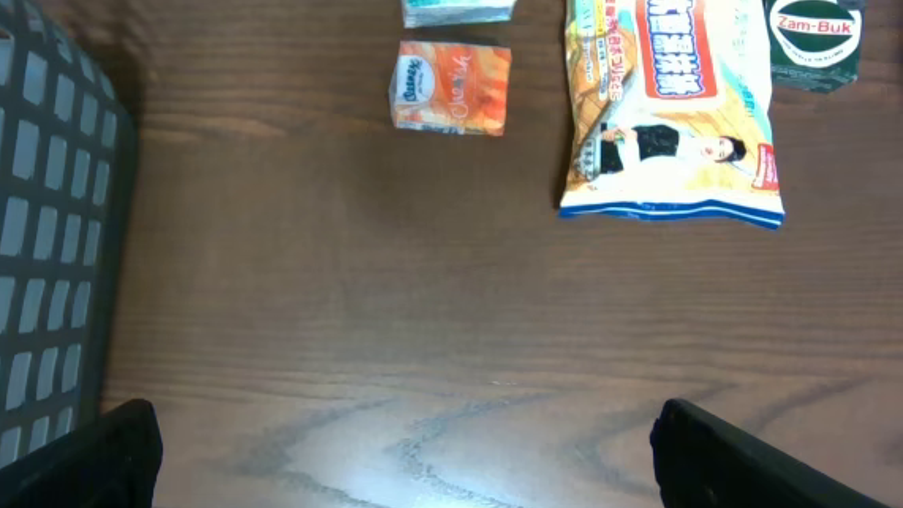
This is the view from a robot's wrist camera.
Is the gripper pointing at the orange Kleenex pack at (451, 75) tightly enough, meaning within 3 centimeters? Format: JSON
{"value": false}
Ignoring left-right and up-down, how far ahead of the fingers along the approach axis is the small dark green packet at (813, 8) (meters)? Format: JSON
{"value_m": 0.286}
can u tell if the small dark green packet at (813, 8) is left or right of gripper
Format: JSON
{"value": "right"}
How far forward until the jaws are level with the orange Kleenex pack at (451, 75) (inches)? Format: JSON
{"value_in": 10.6}
